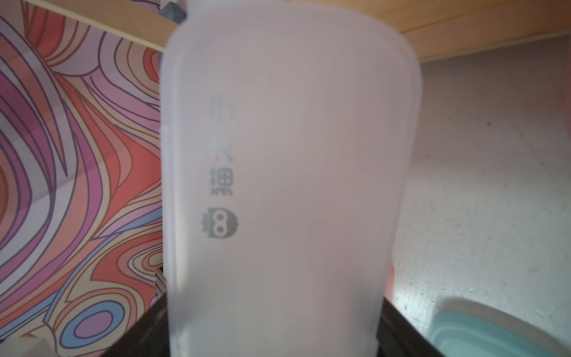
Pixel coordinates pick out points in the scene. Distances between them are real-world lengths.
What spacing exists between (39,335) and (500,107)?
0.794 meters

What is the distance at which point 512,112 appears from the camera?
12.7cm

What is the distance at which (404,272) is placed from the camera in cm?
17.1

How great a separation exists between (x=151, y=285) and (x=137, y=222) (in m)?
0.189

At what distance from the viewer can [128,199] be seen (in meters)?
0.505

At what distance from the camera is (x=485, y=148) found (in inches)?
5.36

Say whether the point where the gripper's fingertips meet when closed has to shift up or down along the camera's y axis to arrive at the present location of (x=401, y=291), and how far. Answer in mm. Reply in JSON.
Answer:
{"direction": "down", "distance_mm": 42}

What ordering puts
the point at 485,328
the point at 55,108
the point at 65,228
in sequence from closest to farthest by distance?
the point at 485,328 → the point at 55,108 → the point at 65,228

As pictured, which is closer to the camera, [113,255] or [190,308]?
[190,308]

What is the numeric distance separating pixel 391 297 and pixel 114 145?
588mm

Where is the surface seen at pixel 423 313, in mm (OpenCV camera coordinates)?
(121, 104, 164)

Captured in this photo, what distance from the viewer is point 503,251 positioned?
0.437ft

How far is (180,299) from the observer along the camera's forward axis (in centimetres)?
6.4

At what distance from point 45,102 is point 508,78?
2.127ft

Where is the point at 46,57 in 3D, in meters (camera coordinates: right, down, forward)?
(-0.433, -0.213, 0.376)

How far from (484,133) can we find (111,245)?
2.232ft

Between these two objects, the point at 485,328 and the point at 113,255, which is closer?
the point at 485,328

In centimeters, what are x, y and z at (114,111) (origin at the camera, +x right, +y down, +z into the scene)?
(-37.2, -14.3, 45.9)

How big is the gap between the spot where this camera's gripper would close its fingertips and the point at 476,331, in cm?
15.2

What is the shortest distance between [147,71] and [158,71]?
2.6 centimetres

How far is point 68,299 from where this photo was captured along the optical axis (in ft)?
1.473

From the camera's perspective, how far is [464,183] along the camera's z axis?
14.3 centimetres

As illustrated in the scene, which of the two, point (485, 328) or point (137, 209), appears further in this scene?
point (137, 209)

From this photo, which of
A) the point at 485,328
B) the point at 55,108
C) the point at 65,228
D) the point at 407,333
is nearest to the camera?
the point at 407,333

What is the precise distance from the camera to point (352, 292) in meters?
0.065

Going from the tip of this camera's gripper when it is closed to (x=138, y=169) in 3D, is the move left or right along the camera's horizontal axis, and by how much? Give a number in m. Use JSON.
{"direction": "left", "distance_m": 0.352}

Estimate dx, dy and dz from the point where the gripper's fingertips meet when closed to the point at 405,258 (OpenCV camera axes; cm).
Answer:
(11.0, 1.3, 7.6)
